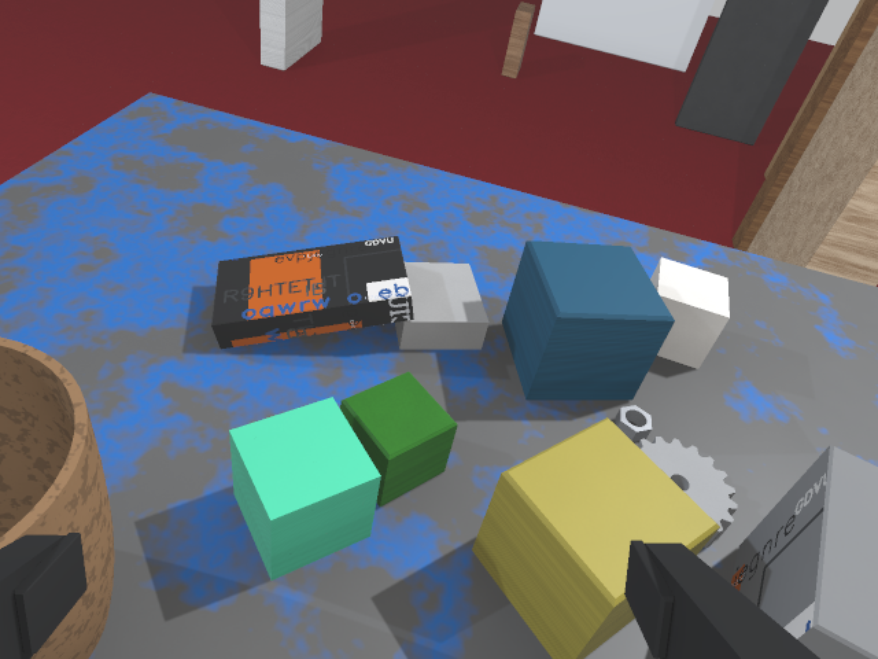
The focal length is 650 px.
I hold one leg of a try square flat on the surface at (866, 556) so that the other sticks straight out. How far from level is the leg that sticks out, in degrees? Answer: roughly 90 deg
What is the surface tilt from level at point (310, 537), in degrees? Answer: roughly 90 deg
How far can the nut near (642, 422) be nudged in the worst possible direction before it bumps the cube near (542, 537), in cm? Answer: roughly 4 centimetres
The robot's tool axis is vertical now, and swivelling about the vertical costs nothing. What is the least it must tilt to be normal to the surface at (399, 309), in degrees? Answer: roughly 90 deg
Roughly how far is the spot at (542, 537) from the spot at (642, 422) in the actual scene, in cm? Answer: roughly 11 centimetres
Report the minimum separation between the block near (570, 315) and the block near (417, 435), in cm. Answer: roughly 5 centimetres
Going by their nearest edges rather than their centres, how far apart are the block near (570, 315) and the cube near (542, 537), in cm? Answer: roughly 4 centimetres
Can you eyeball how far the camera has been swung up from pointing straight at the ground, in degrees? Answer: roughly 49 deg
